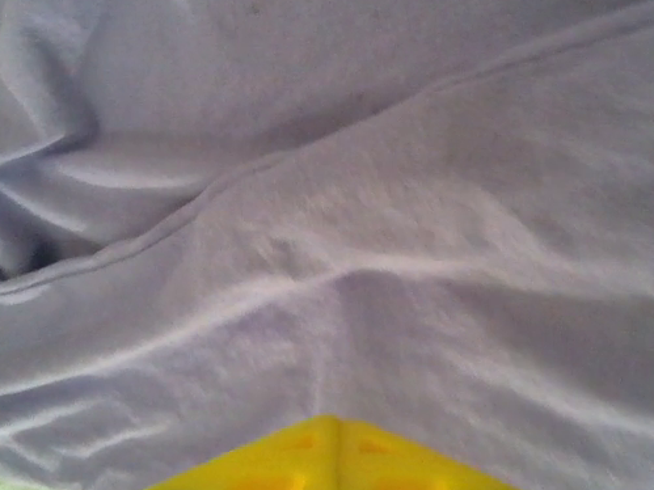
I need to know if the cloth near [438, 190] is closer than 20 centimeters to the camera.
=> yes
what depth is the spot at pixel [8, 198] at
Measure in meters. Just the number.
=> 0.198
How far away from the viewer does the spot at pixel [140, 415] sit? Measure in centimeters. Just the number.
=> 19.0
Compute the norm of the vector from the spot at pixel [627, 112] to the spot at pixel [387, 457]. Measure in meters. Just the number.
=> 0.071
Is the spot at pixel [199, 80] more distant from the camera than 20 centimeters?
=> no
